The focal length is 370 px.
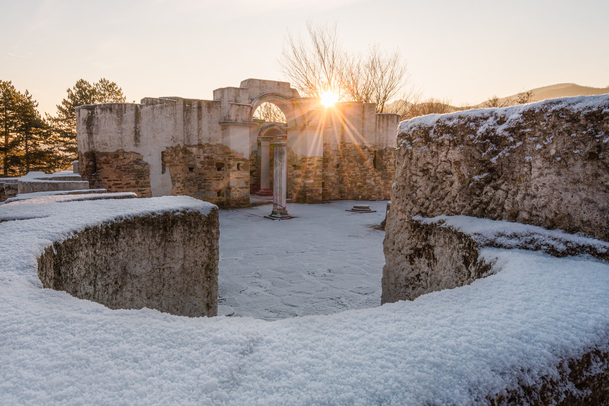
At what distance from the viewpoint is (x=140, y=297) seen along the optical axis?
103 inches

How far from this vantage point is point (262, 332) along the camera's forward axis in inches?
44.3

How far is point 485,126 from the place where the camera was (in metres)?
2.34

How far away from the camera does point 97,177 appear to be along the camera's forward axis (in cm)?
966

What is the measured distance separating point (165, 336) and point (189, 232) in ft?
6.74

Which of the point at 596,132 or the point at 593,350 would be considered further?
the point at 596,132

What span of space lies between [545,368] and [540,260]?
94 cm

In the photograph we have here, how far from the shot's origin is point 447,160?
8.39 feet

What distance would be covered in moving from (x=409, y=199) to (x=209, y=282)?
1840 mm

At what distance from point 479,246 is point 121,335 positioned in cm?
184

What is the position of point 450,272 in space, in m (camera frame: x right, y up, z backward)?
(0.88, -0.42, -2.37)

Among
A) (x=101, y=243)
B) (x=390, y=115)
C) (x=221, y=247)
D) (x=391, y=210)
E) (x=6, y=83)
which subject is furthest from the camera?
(x=6, y=83)

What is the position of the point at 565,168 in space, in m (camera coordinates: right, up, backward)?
(1.29, 0.17, -1.98)

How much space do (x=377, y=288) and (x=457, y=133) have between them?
2790mm

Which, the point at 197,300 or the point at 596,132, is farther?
the point at 197,300

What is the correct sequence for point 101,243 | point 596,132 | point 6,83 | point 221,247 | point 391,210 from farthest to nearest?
point 6,83 → point 221,247 → point 391,210 → point 101,243 → point 596,132

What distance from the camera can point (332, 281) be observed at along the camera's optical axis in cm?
506

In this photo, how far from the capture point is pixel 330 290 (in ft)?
15.5

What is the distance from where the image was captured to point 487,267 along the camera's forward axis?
6.41 ft

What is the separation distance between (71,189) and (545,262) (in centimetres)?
537

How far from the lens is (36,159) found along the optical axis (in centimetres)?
2128

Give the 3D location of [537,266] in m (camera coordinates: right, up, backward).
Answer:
(1.00, -0.28, -1.71)

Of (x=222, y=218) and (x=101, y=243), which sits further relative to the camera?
(x=222, y=218)
